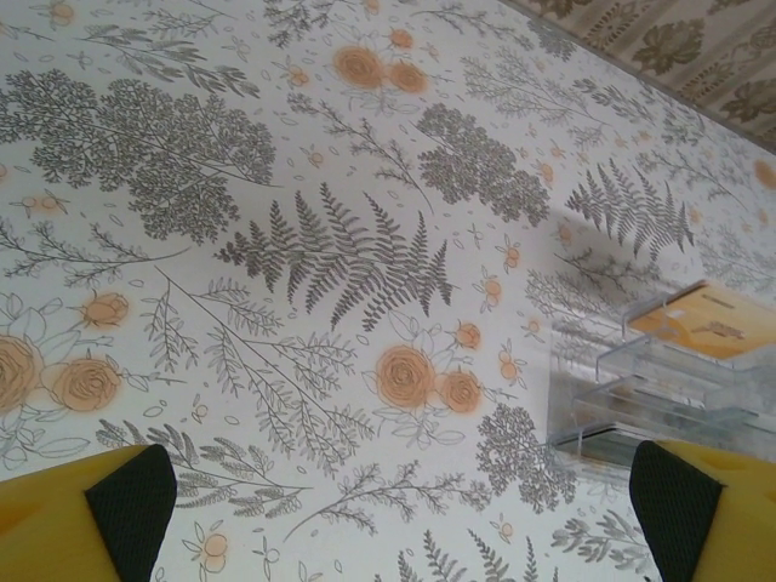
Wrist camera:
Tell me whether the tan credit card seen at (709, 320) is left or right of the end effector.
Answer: right
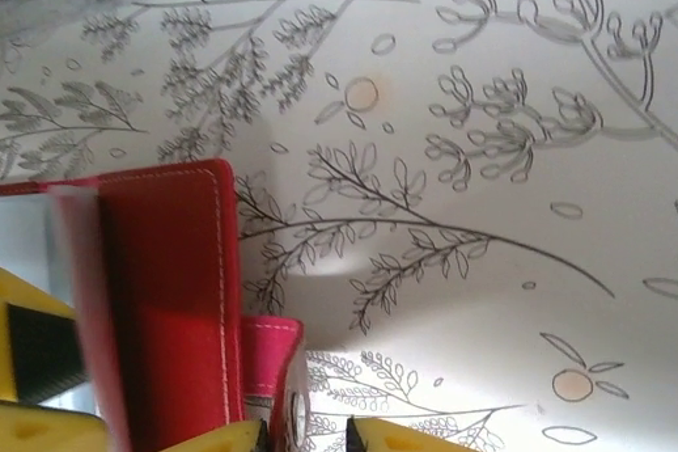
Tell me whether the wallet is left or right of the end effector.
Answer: left
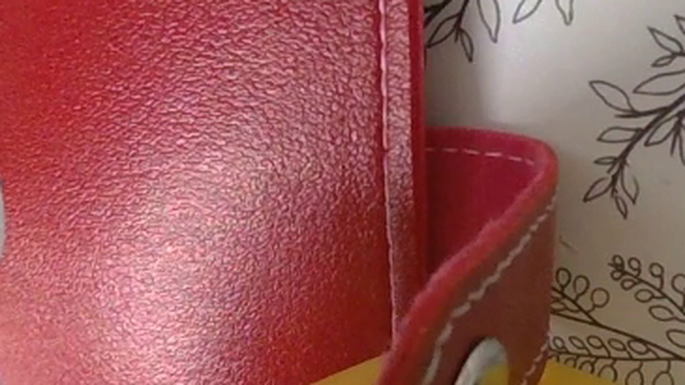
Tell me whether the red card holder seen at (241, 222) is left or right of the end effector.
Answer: left
